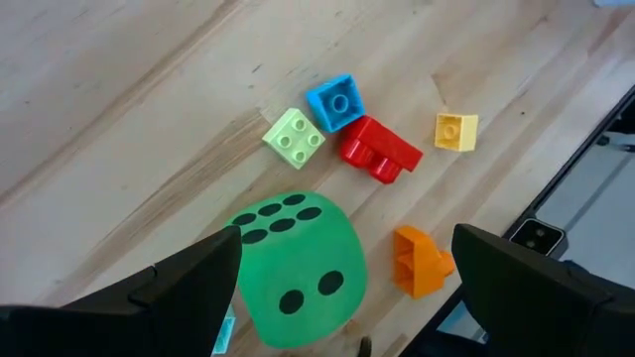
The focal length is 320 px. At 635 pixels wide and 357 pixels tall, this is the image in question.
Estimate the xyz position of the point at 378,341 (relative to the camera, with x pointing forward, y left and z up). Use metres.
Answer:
(0.347, -0.063, -0.174)

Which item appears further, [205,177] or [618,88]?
[618,88]

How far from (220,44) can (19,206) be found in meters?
0.16

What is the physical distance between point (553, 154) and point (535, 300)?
1.343 feet

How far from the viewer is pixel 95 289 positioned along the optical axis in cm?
21.8

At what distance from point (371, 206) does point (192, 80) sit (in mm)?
182

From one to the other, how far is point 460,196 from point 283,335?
0.794 feet

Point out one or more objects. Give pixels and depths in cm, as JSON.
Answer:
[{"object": "green die", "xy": [297, 268], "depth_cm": 19.0}]

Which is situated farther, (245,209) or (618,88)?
(618,88)

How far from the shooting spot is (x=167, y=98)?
0.681 feet

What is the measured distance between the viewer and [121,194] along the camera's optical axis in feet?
0.69

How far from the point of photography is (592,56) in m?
0.38

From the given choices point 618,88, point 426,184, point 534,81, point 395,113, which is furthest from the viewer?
point 618,88

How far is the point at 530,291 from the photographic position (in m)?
0.07

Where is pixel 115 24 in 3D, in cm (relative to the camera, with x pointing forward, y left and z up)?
(18.7, 12.0, 9.3)

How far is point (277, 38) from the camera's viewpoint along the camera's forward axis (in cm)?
22.7

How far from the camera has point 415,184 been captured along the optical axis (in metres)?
0.31

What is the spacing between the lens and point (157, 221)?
0.22 metres
